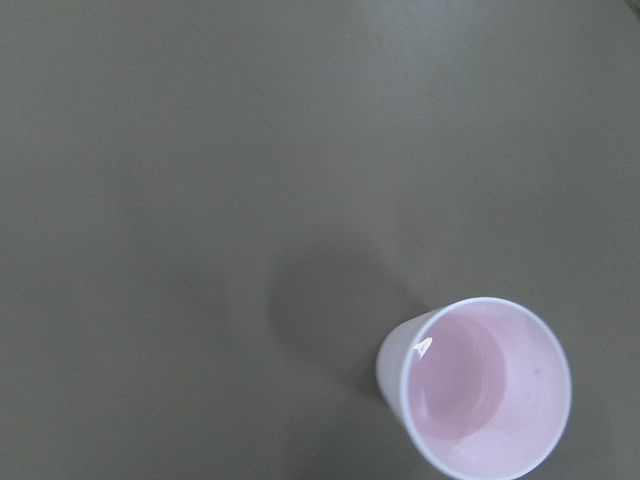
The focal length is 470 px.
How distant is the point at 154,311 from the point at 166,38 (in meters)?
0.160

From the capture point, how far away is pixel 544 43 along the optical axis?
31.0cm

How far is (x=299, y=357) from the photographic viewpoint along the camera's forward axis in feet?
0.845

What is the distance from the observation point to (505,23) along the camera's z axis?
307 millimetres

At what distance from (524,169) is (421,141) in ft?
0.227

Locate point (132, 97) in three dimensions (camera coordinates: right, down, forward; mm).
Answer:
(-108, -83, 267)

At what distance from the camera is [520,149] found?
296 millimetres

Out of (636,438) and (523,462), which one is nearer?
(523,462)

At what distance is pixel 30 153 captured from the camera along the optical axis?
0.836ft

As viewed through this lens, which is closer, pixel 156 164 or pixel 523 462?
pixel 523 462

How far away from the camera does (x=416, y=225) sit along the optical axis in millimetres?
278

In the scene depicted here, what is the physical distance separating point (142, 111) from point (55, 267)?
0.099 m

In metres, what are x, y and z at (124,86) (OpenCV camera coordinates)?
(-0.113, -0.090, 0.267)

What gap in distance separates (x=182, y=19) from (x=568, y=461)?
34.6cm

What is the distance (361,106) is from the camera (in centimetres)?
28.5

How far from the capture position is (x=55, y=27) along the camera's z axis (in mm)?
267

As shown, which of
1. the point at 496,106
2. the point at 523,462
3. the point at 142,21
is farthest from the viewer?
the point at 496,106

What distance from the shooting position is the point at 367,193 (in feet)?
0.908

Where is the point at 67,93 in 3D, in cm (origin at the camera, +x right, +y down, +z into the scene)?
(-14.3, -8.4, 26.2)

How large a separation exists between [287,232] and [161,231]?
0.070 meters

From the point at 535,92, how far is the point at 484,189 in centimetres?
7.8

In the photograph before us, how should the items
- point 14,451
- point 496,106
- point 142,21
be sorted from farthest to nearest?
point 496,106
point 142,21
point 14,451
